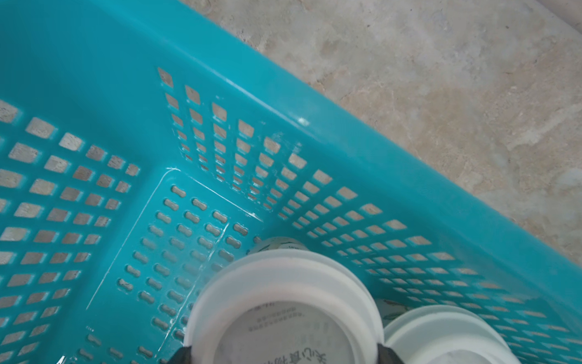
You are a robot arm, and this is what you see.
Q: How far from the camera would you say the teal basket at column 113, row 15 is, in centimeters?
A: About 8.1 centimeters.
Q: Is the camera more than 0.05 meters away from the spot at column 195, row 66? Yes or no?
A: yes
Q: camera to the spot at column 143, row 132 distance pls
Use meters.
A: It's 0.147 meters away.
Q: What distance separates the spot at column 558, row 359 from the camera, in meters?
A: Approximately 0.131 meters.
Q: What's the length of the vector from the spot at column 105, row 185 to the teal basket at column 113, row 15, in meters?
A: That's roughly 0.106 meters.
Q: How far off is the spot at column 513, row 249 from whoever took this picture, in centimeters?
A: Somewhere near 8.7 centimeters.
